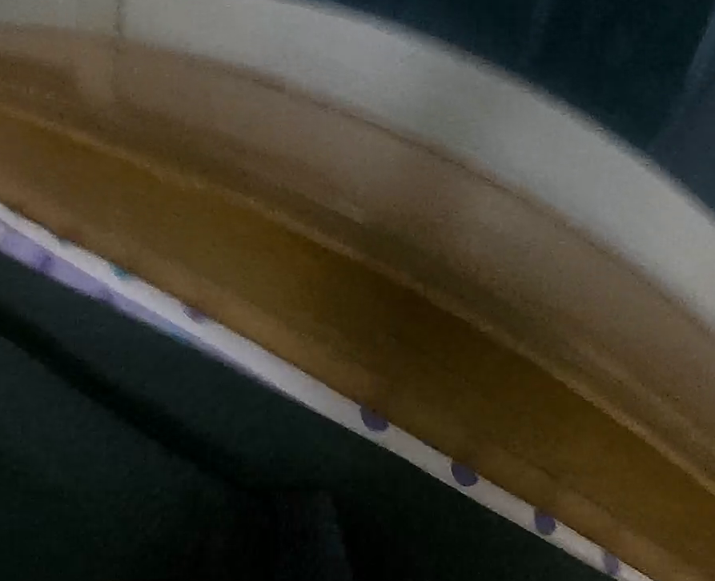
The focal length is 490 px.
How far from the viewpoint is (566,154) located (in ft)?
0.709

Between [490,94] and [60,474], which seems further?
[490,94]

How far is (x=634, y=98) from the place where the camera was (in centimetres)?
19.2

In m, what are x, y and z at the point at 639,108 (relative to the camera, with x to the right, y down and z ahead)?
(0.135, -0.089, 0.193)

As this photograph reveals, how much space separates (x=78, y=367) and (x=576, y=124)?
0.242 meters

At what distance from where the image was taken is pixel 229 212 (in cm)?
17.2

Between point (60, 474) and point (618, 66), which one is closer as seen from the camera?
point (60, 474)

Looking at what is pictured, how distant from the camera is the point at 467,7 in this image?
203mm

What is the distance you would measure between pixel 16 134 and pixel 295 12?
150 mm

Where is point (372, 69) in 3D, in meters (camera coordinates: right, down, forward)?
(0.012, -0.111, 0.230)

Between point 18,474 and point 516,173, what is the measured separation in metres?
0.247

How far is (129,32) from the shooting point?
25.4 centimetres

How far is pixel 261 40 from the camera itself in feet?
0.781

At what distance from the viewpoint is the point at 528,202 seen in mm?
230

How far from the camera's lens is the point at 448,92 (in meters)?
0.223

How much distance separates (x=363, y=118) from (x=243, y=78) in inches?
2.71

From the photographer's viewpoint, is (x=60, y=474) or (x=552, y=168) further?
(x=552, y=168)

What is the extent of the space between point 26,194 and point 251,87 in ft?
0.421

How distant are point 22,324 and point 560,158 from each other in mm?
253

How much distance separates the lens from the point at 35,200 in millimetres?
202

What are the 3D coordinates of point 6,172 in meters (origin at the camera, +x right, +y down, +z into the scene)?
(-0.173, -0.069, 0.201)
